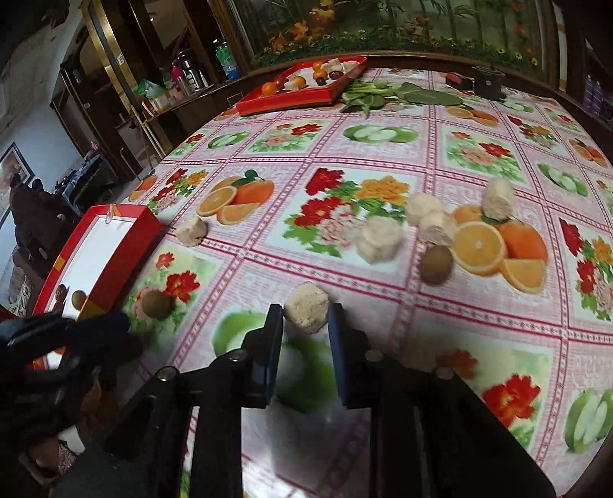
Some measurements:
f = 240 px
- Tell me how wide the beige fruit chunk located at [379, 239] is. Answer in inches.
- That'd be about 0.9 in.
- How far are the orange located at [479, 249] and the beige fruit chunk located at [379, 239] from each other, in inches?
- That's roughly 2.9 in.
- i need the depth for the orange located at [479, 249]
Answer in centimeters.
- 12.3 cm from the camera.
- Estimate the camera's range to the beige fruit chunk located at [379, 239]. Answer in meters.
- It's roughly 0.129 m from the lens.
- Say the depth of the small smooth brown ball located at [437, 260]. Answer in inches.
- Close to 4.3 in.
